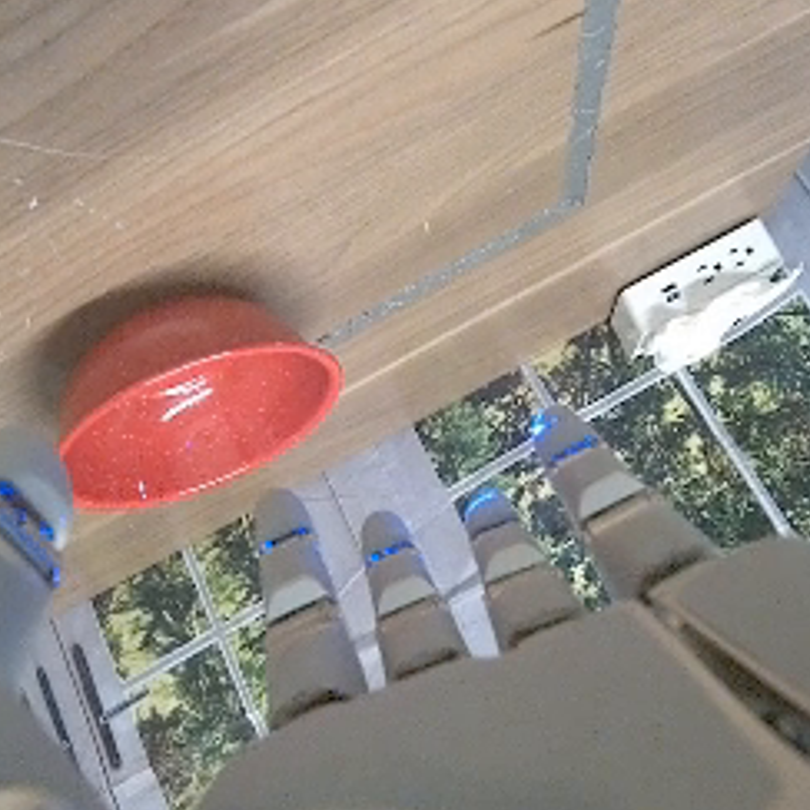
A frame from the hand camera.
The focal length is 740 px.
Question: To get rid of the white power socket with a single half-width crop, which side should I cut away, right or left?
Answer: right

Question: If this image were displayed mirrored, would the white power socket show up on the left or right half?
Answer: left

